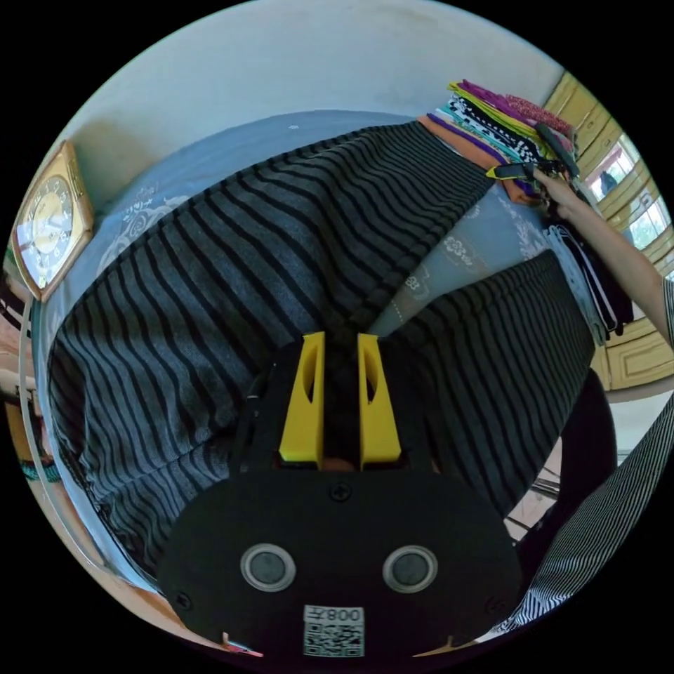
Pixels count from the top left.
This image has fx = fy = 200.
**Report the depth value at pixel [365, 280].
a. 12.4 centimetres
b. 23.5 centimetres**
b. 23.5 centimetres

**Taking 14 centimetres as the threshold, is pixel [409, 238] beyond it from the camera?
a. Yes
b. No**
a. Yes

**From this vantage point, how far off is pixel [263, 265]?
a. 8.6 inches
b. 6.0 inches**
a. 8.6 inches

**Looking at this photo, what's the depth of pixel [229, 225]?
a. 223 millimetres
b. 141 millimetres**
a. 223 millimetres

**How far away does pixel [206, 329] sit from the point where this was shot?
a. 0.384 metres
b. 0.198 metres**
b. 0.198 metres

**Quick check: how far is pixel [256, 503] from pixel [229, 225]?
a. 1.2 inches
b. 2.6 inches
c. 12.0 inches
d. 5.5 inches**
c. 12.0 inches

